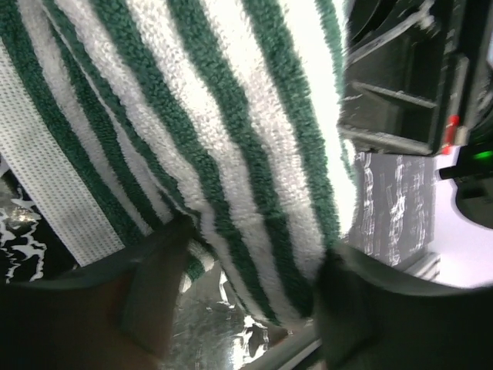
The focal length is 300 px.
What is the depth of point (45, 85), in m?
0.109
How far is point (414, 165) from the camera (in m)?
0.508
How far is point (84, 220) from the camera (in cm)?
12.5
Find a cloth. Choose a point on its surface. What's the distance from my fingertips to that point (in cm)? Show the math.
Where the fingertips would meet: pixel (243, 226), depth ≈ 14.9 cm
Cloth: pixel (159, 109), depth ≈ 7.9 cm
Ahead = object depth - fingertip depth = 7.9 - 14.9 = -7.0 cm
Right of the fingertips ≈ -2.1 cm
Down from the fingertips ≈ -4.0 cm
Total distance = sqrt(ahead^2 + right^2 + down^2) = sqrt((-7.0)^2 + (-2.1)^2 + (-4.0)^2) = 8.3 cm
